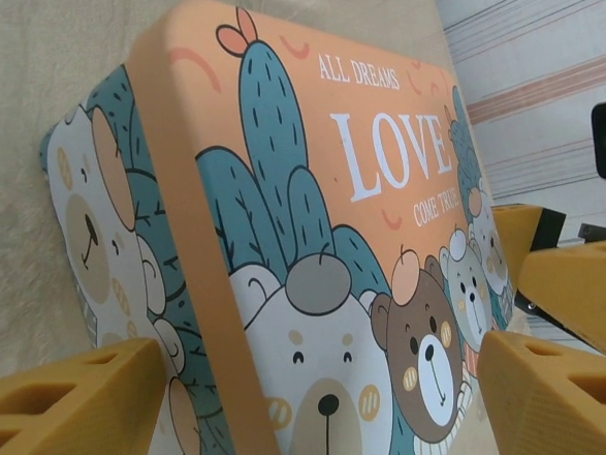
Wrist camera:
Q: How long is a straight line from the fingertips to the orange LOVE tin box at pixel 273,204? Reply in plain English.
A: The orange LOVE tin box at pixel 273,204 sits 0.037 m from the gripper's fingertips.
